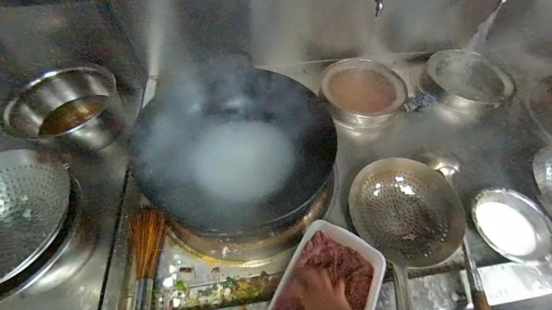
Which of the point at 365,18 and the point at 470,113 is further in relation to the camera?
the point at 365,18

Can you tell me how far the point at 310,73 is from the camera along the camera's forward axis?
1056 millimetres

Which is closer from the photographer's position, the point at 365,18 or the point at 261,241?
the point at 261,241

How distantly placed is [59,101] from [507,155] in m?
1.304

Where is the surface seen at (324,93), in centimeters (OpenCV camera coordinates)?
(17.4, -22.0, 93.4)

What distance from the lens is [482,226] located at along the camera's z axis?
2.147 ft

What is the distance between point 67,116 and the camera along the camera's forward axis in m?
0.779

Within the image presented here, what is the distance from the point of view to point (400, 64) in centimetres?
105.4

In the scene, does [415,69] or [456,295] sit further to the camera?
[415,69]

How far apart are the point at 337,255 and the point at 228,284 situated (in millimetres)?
270

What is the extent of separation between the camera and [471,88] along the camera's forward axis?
0.945m

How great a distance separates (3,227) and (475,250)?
3.497 feet

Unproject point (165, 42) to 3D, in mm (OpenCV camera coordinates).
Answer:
(-427, -437, 1008)

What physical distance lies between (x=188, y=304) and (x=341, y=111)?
2.323 feet

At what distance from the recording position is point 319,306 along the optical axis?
508 mm

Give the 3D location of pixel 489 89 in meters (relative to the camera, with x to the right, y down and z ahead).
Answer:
(0.748, -0.230, 0.914)

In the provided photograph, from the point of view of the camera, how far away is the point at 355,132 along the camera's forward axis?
88.6cm

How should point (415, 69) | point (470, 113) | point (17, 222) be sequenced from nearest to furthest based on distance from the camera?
1. point (17, 222)
2. point (470, 113)
3. point (415, 69)

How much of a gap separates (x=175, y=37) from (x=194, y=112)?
0.525m

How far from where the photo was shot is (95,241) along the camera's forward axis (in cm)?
61.2

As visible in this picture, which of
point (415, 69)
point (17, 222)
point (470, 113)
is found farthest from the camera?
point (415, 69)

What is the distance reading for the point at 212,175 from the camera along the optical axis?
65.8 centimetres

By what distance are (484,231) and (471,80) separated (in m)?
0.592
